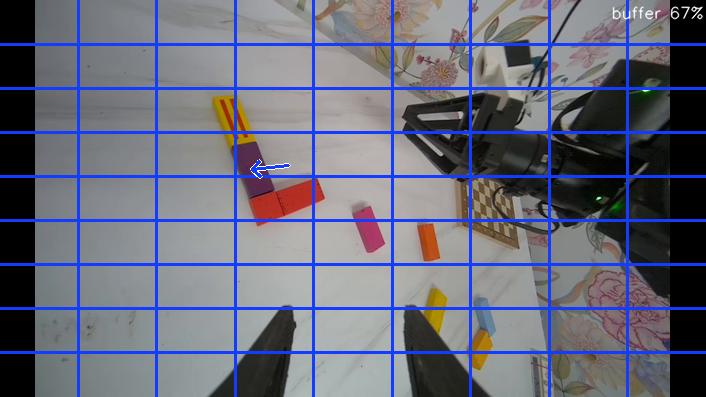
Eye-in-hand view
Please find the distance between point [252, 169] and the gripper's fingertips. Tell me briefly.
Close to 21.5 cm.
